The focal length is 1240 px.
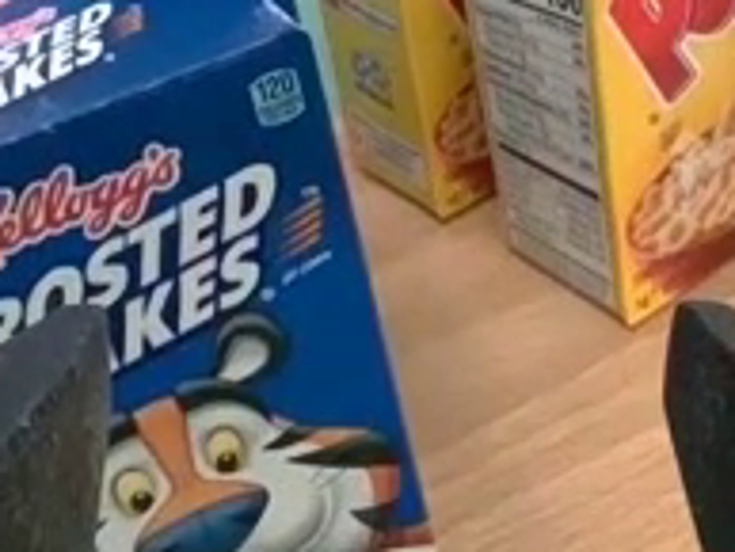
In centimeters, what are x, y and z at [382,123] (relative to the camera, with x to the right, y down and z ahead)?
(0.3, -3.9, 31.4)

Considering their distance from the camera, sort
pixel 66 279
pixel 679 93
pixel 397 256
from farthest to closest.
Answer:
pixel 397 256, pixel 679 93, pixel 66 279

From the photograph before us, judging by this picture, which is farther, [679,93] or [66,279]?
[679,93]

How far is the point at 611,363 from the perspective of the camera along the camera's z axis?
268 mm

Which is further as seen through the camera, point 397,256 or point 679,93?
point 397,256

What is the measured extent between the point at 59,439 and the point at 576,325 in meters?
0.202

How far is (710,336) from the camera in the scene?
0.099 meters

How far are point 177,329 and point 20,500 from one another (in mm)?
93

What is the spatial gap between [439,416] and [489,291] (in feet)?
0.135

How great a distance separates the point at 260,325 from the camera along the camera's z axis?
0.588 ft

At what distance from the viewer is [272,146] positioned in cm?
16.5

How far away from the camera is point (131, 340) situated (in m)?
0.172

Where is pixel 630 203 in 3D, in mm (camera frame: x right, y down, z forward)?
(54, -15, 255)

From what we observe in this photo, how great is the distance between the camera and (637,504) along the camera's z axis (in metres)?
0.237

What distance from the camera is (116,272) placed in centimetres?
16.5

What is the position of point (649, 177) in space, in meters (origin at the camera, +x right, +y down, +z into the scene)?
(0.057, -0.021, 0.255)

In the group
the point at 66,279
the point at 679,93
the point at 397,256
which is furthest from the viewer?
the point at 397,256

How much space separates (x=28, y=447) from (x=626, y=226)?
0.193 meters

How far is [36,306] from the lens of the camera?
6.33 inches

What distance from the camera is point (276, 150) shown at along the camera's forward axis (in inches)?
6.51
